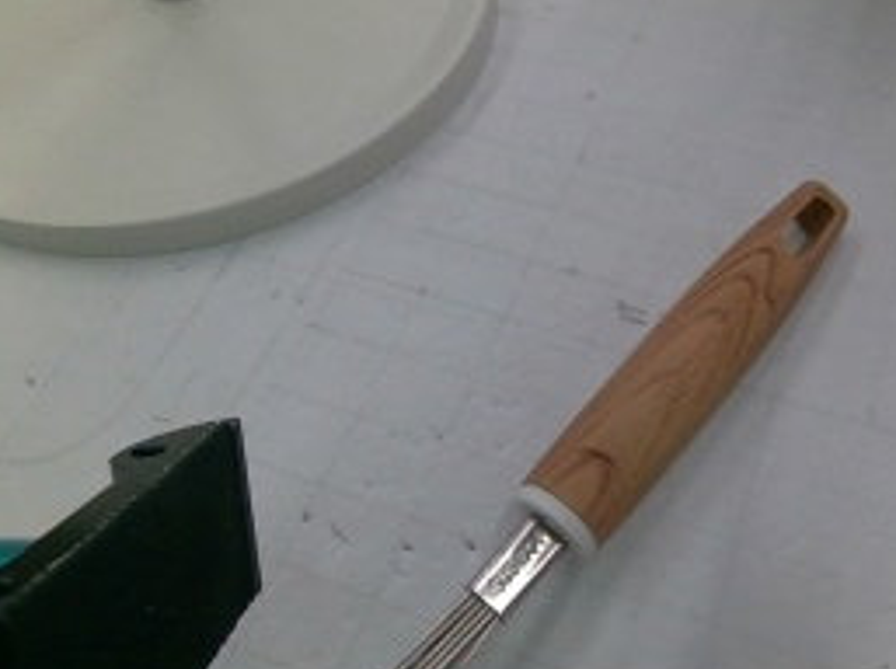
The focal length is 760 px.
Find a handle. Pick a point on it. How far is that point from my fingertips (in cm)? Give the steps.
Where the fingertips would meet: pixel (605, 461), depth ~ 11.4 cm
Handle: pixel (629, 433), depth ~ 15.9 cm
Ahead = object depth - fingertip depth = 15.9 - 11.4 = 4.5 cm
Right of the fingertips ~ 0.9 cm
Down from the fingertips ~ -0.3 cm
Total distance = sqrt(ahead**2 + right**2 + down**2) = sqrt(4.5**2 + 0.9**2 + (-0.3)**2) = 4.6 cm
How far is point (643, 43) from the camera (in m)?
0.249
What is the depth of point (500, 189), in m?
0.220
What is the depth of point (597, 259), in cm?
20.8
